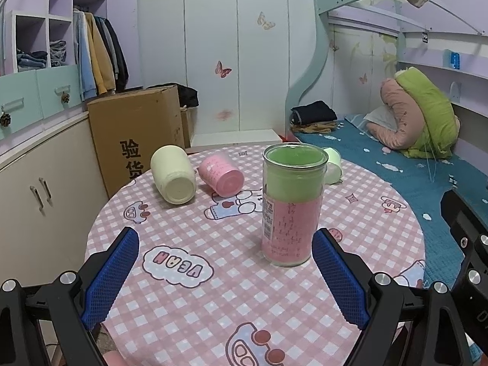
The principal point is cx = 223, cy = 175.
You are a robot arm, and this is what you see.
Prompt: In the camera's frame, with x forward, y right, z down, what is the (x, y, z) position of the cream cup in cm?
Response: 37.0, -8.2, 2.2

